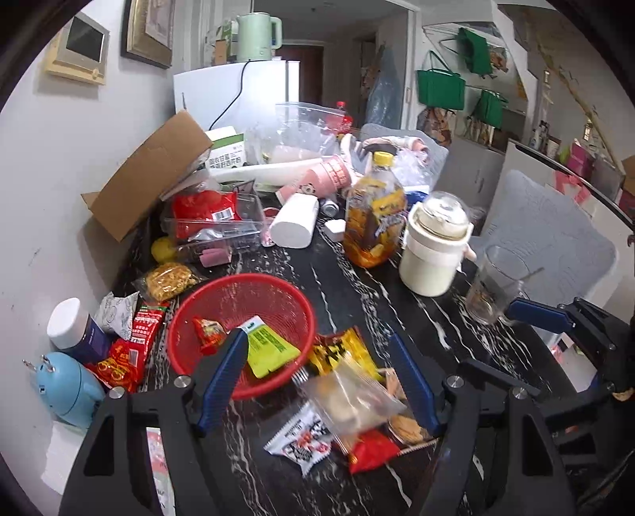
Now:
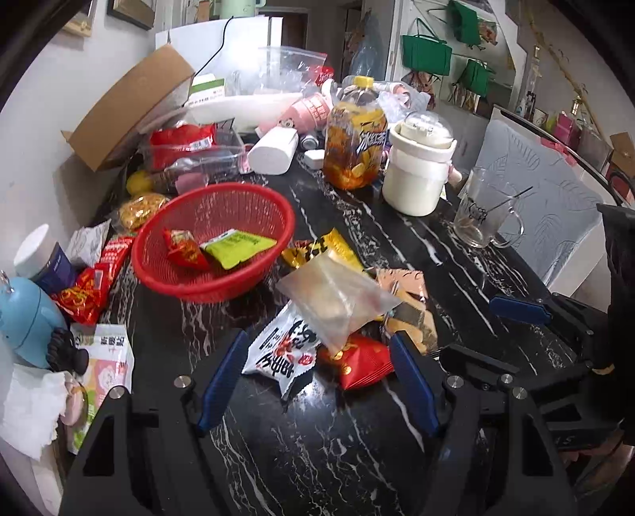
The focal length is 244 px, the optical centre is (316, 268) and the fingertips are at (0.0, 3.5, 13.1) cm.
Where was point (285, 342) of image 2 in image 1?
[306, 437]
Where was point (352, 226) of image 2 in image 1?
[368, 312]
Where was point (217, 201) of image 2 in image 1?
[242, 286]
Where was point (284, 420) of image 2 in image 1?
[303, 488]
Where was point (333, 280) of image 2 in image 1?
[347, 391]
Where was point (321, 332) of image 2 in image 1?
[335, 432]
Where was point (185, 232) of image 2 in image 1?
[214, 323]
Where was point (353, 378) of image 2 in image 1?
[359, 465]
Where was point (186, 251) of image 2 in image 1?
[217, 345]
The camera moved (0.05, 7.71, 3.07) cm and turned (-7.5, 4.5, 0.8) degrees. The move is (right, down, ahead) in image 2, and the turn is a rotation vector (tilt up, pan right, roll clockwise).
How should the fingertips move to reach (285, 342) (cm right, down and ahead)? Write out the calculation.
Match in image 1: (306, 437)
Lens distortion: too large to triangulate
Depth by eye: about 17.9 cm
Right of the camera: about -2.3 cm
Down from the camera: about 5.6 cm
From the fingertips = (right, down, depth) - fingertips = (-2.3, 5.6, 17.9) - (0.0, 3.5, 13.1) = (-2.3, 2.1, 4.8) cm
Between the fingers? no
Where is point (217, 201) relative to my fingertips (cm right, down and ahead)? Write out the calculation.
Match in image 1: (242, 286)
Lens distortion: too large to triangulate
Depth by eye: about 29.4 cm
Right of the camera: about -13.0 cm
Down from the camera: about -8.9 cm
From the fingertips = (right, down, depth) - fingertips = (-13.0, -8.9, 29.4) - (0.0, 3.5, 13.1) = (-13.0, -12.4, 16.3) cm
Between the fingers? no
